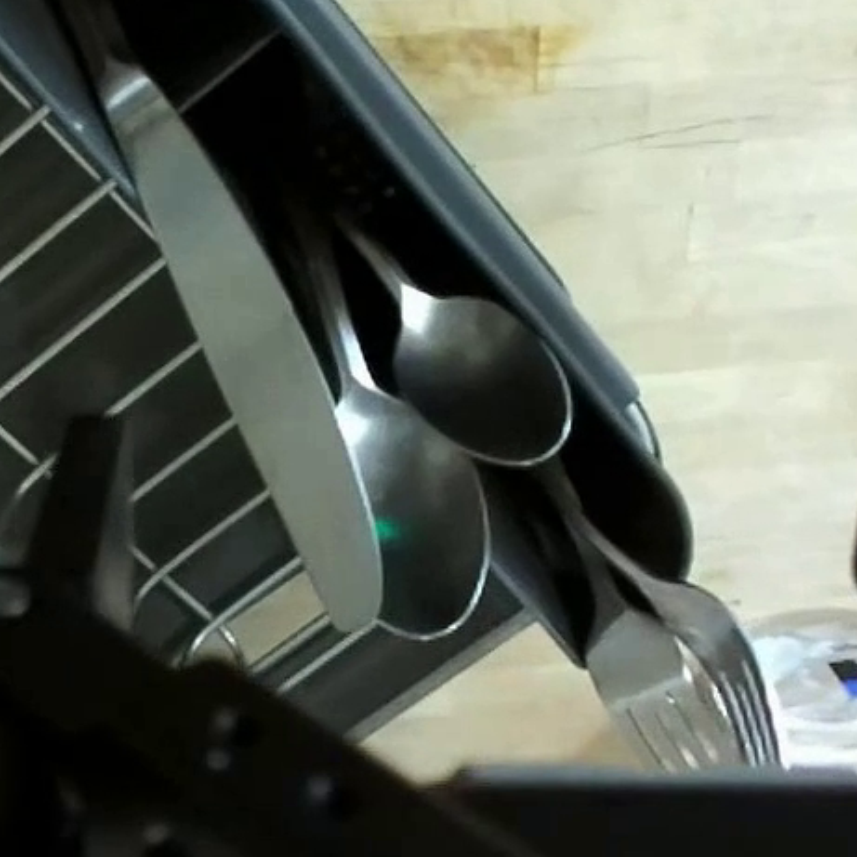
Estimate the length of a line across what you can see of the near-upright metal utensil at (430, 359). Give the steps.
True size ≈ 3.0 cm
Edges: (402, 398), (478, 297)
Size in the image = √((478 - 402)² + (398 - 297)²) = 126 px
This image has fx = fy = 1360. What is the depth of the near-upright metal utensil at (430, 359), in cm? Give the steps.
Distance = focal length · true size / size in the image = 1360 · 3.0 / 126 = 32.4 cm
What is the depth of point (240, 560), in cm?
49.1
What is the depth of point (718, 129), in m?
0.485
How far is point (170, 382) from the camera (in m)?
0.456
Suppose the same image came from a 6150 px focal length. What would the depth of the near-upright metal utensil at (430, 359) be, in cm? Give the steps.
Distance = focal length · true size / size in the image = 6150 · 3.0 / 126 = 146.4 cm
